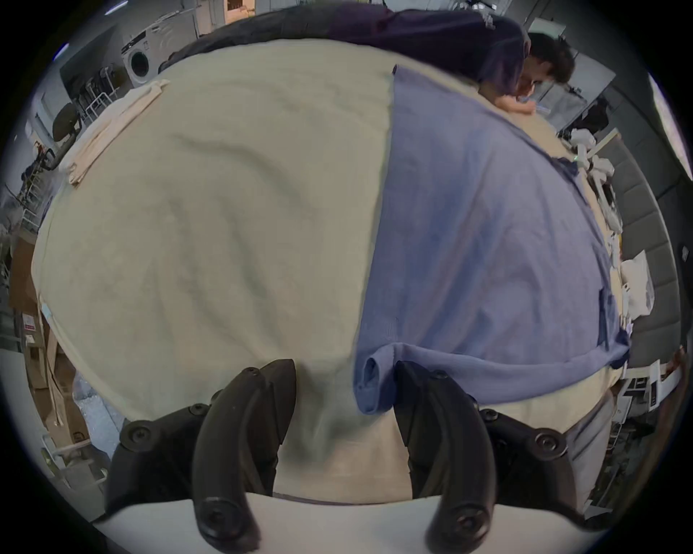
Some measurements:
Question: Taking depth into account, what's the distance between the spot at column 243, row 225 and the spot at column 396, row 344? Use inches.
Answer: 5.2 inches.

Question: At what distance from the camera does the spot at column 259, row 161 appear? Use inches.
Answer: 5.3 inches.

Question: Please tell me the depth of the spot at column 400, row 168 as seen from the camera. Use inches.
Answer: 6.0 inches.

Question: Can you estimate how far the spot at column 259, row 161 is from the spot at column 239, row 366? Use inches.
Answer: 5.8 inches.

